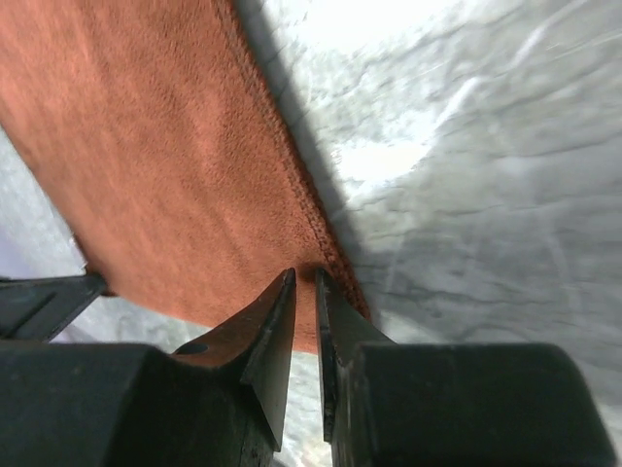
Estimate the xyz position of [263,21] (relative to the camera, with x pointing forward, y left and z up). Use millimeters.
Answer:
(113, 16, 62)

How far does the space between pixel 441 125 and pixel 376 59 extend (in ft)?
0.077

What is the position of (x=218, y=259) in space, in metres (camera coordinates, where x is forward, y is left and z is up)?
(0.196, 0.051, -0.014)

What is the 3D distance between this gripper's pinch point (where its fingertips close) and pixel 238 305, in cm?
7.3

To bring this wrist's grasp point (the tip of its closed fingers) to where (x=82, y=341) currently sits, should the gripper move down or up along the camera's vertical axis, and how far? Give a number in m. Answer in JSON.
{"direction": "down", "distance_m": 0.174}

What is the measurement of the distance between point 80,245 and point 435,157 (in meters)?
0.342

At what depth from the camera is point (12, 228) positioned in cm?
54.7

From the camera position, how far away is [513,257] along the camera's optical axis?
10.1 cm

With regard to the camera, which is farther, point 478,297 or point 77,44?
point 77,44

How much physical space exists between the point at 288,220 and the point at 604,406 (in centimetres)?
11.3

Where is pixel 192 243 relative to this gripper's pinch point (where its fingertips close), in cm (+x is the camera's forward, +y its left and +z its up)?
(5.5, 6.2, 1.2)

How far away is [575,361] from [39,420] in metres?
0.121

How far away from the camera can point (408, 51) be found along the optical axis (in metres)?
0.091

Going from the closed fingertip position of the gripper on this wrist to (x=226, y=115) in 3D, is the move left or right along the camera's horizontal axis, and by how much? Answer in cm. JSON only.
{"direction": "left", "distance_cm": 2.8}

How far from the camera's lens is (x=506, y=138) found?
3.44 inches

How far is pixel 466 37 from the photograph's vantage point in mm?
83

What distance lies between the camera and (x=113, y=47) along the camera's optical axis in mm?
159

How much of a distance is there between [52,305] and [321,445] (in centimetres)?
23.4

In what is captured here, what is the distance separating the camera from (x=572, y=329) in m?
0.100

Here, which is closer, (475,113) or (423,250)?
(475,113)

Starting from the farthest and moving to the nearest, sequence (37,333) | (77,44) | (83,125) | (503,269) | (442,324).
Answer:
1. (37,333)
2. (83,125)
3. (77,44)
4. (442,324)
5. (503,269)

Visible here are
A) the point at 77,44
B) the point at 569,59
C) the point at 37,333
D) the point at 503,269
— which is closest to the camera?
the point at 569,59

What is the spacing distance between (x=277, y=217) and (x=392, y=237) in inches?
1.88

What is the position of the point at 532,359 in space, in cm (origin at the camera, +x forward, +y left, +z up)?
(3.3, -1.9, -1.1)

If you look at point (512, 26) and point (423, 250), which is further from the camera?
point (423, 250)

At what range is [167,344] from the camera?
34.1 centimetres

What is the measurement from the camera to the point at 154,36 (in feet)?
0.459
